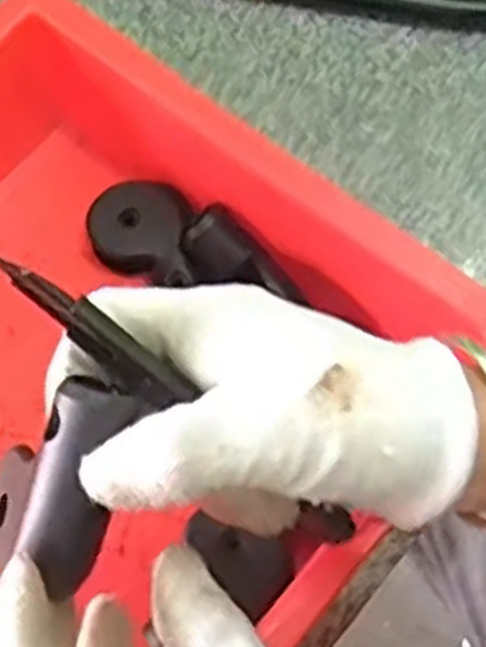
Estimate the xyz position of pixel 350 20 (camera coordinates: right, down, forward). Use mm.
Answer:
(56, -159, 526)

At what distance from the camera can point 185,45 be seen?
52.4 centimetres

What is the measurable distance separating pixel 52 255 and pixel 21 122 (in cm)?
6.5

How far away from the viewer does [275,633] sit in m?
0.334

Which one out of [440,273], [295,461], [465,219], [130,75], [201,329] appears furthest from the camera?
[465,219]

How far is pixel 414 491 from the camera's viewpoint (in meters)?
0.280

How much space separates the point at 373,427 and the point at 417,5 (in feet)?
1.055

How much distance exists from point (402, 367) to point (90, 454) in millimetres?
89

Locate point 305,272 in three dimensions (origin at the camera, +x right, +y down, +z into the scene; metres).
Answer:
(0.028, -0.023, 0.444)

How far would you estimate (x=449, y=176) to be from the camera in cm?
49.7

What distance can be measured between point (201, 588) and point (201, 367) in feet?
0.203

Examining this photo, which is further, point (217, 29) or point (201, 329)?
point (217, 29)

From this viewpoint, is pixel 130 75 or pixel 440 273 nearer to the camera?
pixel 440 273

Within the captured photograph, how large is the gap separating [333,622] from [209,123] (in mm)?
212

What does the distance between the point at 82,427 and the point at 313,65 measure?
12.04 inches

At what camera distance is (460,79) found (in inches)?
20.24

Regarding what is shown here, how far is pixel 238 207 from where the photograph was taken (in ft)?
1.436

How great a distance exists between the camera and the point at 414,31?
0.526m

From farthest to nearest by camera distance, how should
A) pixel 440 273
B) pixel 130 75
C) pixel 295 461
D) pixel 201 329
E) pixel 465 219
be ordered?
pixel 465 219
pixel 130 75
pixel 440 273
pixel 201 329
pixel 295 461

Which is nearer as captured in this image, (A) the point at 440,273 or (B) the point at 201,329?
(B) the point at 201,329

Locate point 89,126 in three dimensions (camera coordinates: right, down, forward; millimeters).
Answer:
(-74, -95, 481)

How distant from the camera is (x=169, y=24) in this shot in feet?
1.738

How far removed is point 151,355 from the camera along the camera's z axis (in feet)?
0.971
